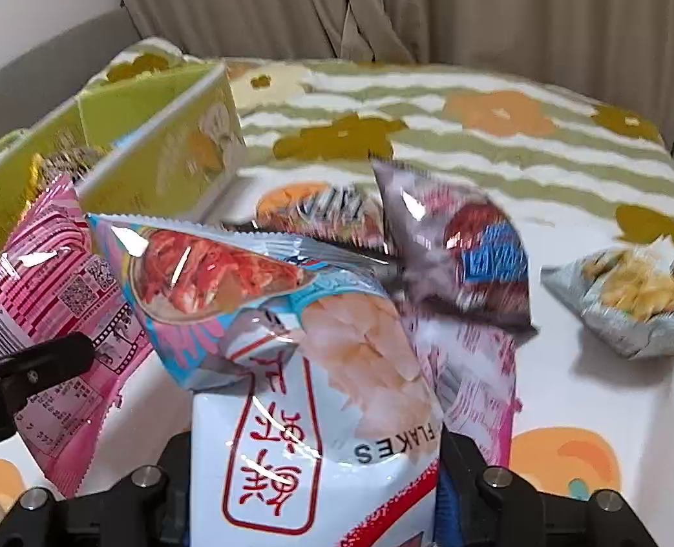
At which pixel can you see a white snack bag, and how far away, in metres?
(310,441), 0.075 metres

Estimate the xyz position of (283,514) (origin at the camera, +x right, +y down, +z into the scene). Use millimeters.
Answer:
(-10, 47, 67)

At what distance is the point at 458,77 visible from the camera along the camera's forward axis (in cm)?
99.1

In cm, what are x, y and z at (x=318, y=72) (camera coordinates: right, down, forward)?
(-4.9, -62.1, 111.4)

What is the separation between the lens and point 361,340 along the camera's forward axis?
88mm

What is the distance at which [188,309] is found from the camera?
0.083 metres

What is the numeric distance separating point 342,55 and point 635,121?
985 mm

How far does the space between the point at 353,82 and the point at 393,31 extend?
26.4 centimetres

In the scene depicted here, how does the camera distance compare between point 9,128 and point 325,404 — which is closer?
point 325,404

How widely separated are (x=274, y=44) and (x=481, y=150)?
1.045 metres

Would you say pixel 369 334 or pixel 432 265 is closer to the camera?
pixel 369 334

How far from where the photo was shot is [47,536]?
0.049 m

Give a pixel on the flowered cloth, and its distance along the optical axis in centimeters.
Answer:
[511,117], 85.0 centimeters

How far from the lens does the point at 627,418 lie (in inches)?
7.77

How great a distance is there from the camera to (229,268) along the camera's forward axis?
3.51 inches

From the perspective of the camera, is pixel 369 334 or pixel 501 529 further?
pixel 369 334

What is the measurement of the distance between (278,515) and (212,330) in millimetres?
40

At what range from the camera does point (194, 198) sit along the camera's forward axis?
350 mm

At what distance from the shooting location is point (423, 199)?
0.236 metres
